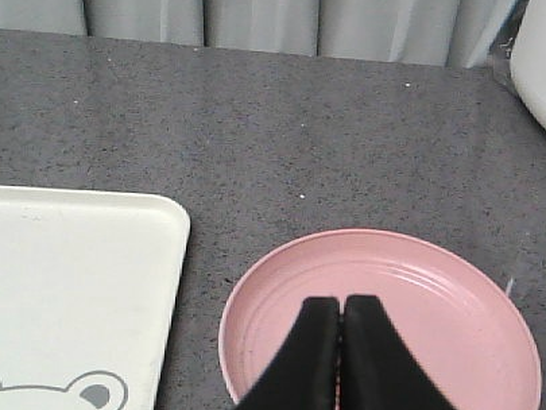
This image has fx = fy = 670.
> How far left/right must the TCP travel to sit in line with the pink plate seen at (465,333)? A rough figure will do.
Right: 85 millimetres.
> What's the approach distance from the fingertips to the pink plate seen at (465,333)? A rough figure will do.
279 millimetres.
